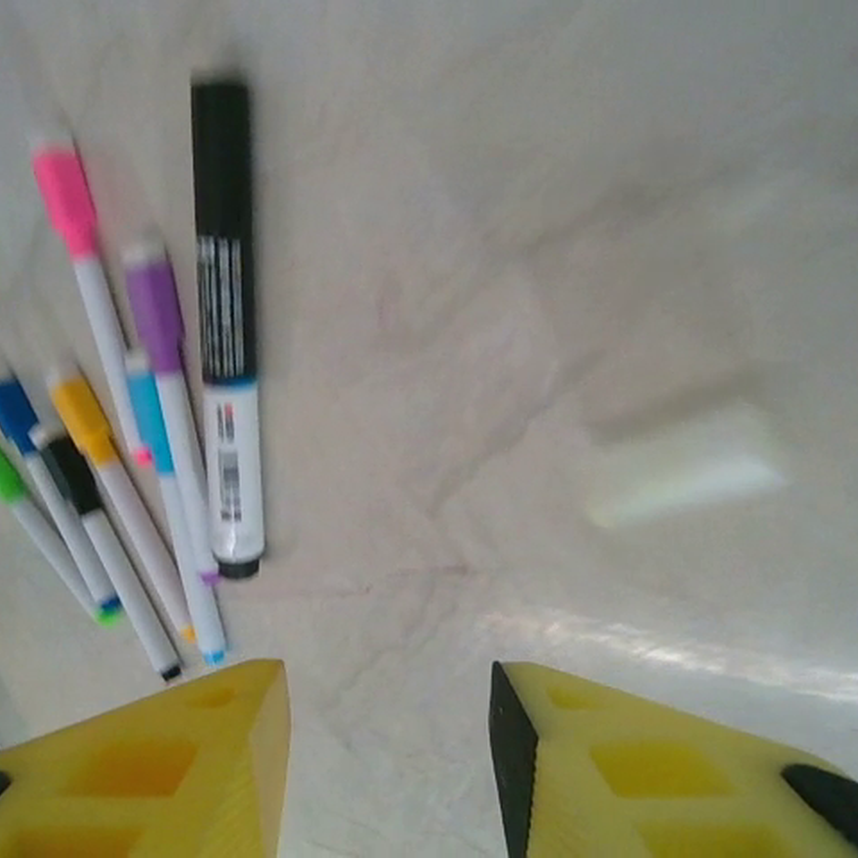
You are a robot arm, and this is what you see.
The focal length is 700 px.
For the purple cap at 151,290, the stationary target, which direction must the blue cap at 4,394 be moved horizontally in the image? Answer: right
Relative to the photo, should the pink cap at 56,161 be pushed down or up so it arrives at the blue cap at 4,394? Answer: down
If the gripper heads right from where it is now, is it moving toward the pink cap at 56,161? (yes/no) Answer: no
